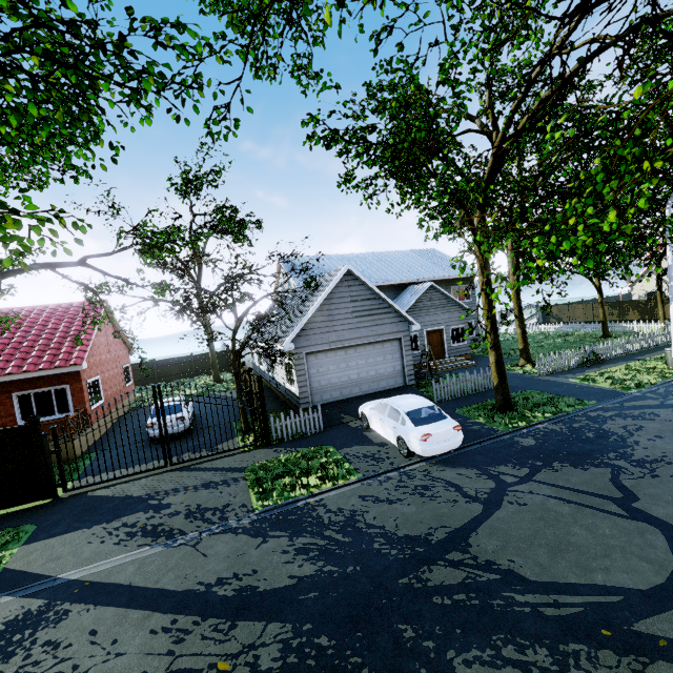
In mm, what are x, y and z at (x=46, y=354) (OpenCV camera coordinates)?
(-12833, 815, 14906)

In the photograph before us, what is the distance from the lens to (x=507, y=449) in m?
10.1

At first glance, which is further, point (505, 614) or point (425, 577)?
point (425, 577)

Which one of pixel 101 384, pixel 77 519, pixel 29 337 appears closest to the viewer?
pixel 77 519

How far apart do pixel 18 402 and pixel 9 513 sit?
661 centimetres

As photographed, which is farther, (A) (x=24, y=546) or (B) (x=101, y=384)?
(B) (x=101, y=384)

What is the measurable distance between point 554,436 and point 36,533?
1477 centimetres

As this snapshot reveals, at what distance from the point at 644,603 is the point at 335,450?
7.98 meters

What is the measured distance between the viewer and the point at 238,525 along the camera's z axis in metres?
8.05

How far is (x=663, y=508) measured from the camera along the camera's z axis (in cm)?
673

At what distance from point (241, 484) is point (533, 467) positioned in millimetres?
8130

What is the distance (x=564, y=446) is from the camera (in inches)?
388

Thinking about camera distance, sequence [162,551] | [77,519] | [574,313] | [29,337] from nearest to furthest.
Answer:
[162,551] → [77,519] → [29,337] → [574,313]

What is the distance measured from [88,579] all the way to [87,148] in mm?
8141

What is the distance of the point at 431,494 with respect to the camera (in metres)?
8.25

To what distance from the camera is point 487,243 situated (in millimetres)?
6426

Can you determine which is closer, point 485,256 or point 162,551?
point 485,256

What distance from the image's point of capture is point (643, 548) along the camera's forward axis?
5.80 m

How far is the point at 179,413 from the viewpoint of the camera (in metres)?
14.7

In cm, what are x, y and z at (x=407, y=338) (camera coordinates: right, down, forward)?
(356, 8, 1688)

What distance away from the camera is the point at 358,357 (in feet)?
52.7

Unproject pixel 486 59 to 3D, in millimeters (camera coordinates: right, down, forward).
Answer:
(2394, -4426, 5375)

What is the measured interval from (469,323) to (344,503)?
23.4 metres
